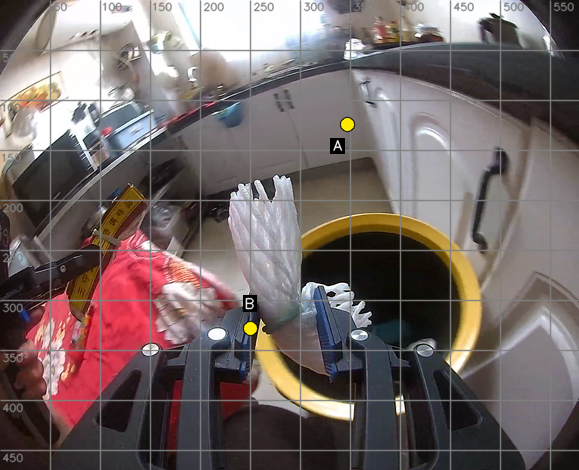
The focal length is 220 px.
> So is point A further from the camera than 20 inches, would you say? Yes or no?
Yes.
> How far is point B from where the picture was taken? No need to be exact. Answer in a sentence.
The estimated depth of point B from the camera is 3 inches.
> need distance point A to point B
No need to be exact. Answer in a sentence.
Between point A and point B, the distance is 53 inches.
